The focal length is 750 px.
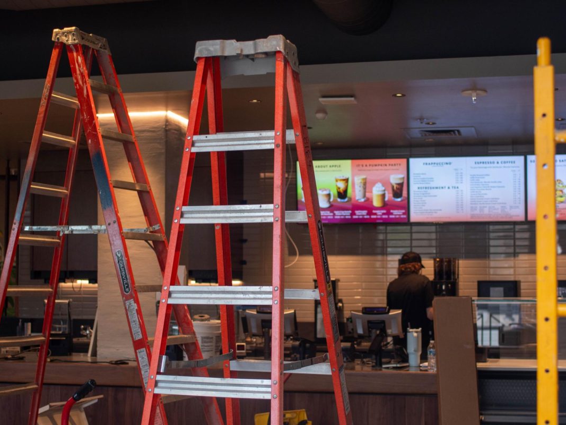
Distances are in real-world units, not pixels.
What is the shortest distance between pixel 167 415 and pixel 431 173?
11.6 ft

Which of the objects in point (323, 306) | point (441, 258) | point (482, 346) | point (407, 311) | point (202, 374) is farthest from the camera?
point (441, 258)

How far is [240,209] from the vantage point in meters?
2.11

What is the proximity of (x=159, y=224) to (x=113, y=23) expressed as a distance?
2.51 metres

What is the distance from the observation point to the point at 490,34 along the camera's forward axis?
14.3ft

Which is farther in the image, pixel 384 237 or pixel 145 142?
pixel 384 237

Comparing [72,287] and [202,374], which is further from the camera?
[72,287]

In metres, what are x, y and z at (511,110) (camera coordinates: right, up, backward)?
(1.66, 0.74, -5.41)

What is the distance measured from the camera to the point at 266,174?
7554 mm

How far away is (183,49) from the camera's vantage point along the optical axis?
4786 mm

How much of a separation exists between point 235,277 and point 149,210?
475cm

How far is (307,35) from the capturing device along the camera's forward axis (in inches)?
180

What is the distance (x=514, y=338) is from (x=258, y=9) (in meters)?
2.48

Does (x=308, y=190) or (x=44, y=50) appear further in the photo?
(x=44, y=50)

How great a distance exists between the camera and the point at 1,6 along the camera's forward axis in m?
4.60

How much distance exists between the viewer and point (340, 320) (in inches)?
280

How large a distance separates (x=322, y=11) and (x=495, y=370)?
2180 millimetres

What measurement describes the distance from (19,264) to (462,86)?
5.45m

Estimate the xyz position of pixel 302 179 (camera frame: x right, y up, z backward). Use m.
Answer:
(0.06, 0.10, -2.36)

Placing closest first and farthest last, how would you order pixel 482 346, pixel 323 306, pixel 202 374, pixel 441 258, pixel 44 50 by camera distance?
pixel 323 306 < pixel 202 374 < pixel 482 346 < pixel 44 50 < pixel 441 258

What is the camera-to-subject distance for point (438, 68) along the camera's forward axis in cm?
434

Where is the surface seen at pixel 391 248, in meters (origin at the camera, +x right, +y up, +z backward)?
(1.06, -0.35, -7.33)

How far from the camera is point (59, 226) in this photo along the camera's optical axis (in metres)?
2.84
